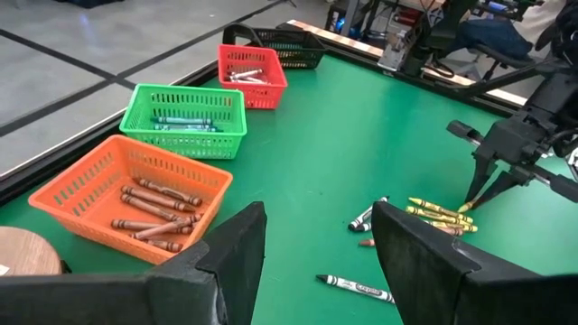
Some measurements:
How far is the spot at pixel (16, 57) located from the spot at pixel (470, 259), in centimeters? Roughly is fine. My estimate is 241 centimetres.
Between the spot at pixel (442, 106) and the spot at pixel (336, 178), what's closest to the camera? The spot at pixel (336, 178).
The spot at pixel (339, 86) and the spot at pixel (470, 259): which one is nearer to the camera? It's the spot at pixel (470, 259).
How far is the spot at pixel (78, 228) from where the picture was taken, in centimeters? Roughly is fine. 27 centimetres.
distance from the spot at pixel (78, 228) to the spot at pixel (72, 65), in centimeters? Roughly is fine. Best guess: 196 centimetres.
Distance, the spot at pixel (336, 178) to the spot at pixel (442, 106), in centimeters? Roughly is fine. I'd say 42 centimetres.
